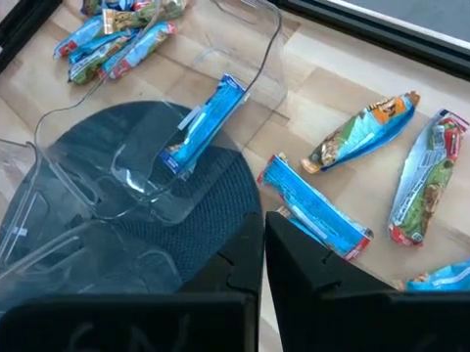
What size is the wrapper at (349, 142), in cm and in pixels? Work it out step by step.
Actual size: about 12.8 cm
Opposite edges: (308, 170), (419, 96)
Size in the image = sqrt((419 - 308)^2 + (170 - 96)^2) = 133 px
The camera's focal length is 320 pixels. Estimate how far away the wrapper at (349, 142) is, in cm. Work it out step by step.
Depth = focal length * actual size / size in the image = 320 * 12.8 / 133 = 30.8 cm
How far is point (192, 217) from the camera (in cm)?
36.5
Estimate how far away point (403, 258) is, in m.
0.287
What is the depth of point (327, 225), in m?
0.303
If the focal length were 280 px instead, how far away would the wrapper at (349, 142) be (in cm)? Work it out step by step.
Depth = focal length * actual size / size in the image = 280 * 12.8 / 133 = 26.9 cm
